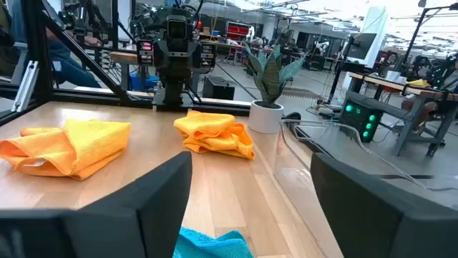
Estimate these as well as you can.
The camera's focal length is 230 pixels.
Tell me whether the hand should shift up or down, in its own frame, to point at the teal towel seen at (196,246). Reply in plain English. Shift down.
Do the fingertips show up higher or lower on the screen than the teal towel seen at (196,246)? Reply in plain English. The fingertips are higher in the image.
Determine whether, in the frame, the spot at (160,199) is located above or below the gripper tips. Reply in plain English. In the frame, the spot at (160,199) is below the gripper tips.
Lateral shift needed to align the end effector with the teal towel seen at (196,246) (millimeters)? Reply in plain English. It's 45 mm to the left.
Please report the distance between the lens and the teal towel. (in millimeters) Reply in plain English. Roughly 236 mm.
